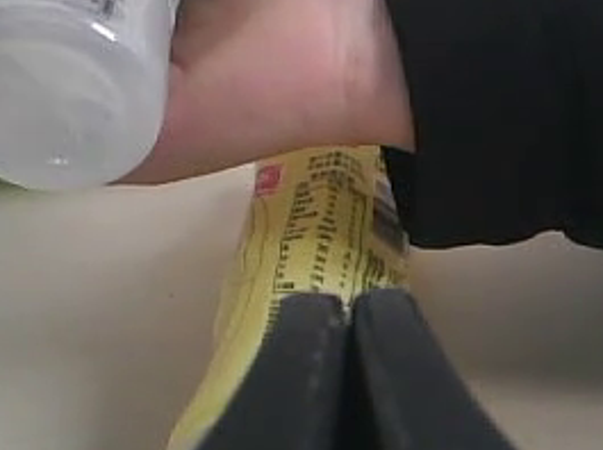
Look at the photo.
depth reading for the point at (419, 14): 0.297 m.
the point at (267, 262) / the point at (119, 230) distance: 0.140 m.
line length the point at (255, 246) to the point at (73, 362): 0.096 m.
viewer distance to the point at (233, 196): 0.480 m.
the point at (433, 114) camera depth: 0.295 m.
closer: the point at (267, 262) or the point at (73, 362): The point at (267, 262).
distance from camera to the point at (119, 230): 0.472 m.
